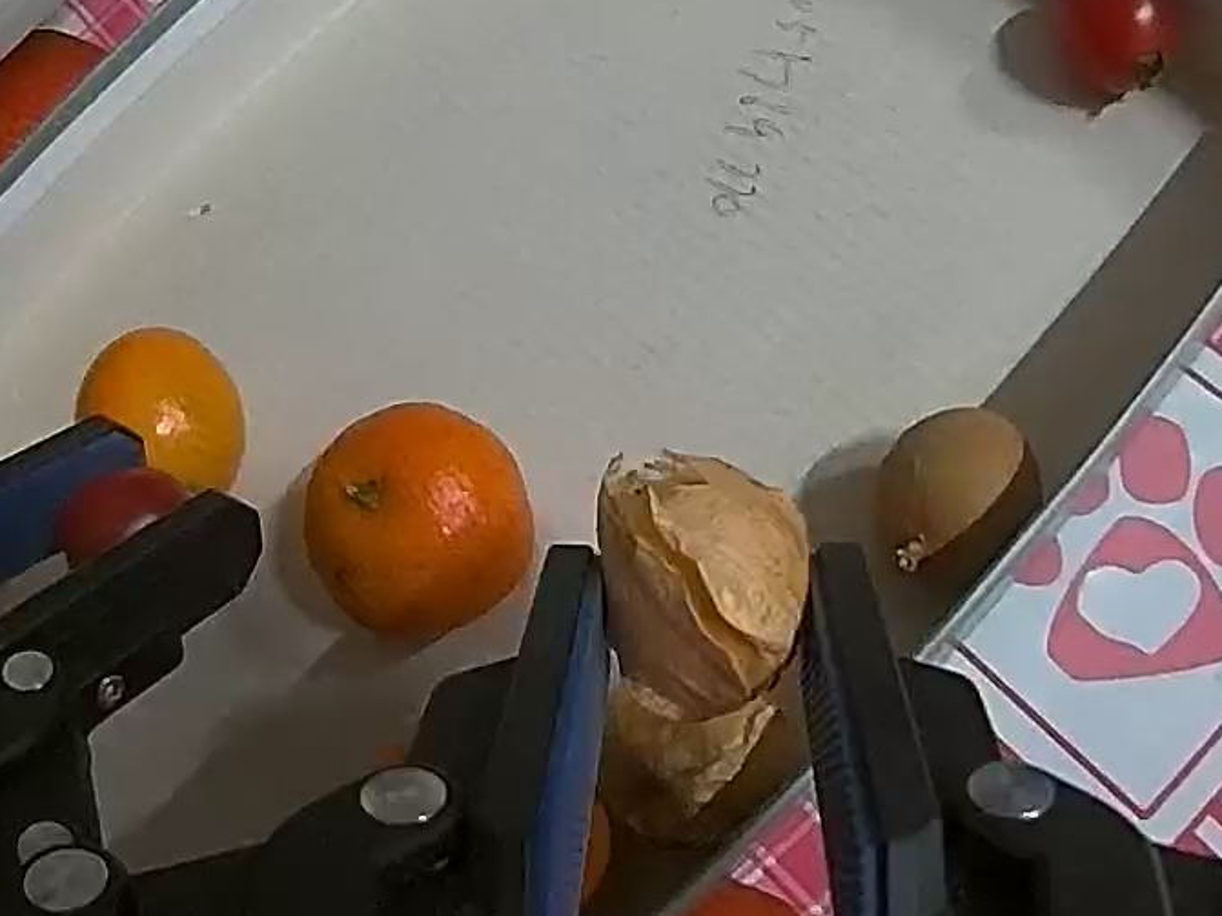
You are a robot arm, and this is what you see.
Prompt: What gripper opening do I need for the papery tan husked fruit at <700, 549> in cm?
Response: 2.0 centimetres

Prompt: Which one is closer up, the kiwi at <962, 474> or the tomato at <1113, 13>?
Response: the kiwi

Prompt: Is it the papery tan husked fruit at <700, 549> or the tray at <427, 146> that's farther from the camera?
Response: the tray

